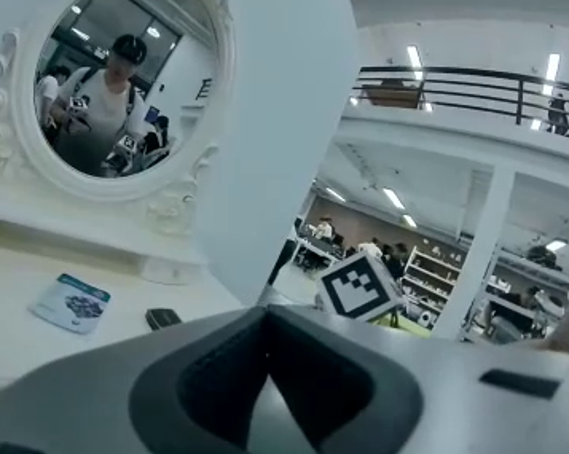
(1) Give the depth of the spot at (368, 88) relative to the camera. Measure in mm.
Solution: 3115 mm.
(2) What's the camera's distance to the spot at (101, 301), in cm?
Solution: 40.7 cm.
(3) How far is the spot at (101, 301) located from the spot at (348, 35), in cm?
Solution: 143.2 cm.
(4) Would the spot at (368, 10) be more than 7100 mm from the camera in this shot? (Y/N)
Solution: N.
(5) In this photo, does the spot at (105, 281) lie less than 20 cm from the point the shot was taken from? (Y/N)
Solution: N.
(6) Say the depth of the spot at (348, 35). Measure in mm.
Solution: 967 mm.
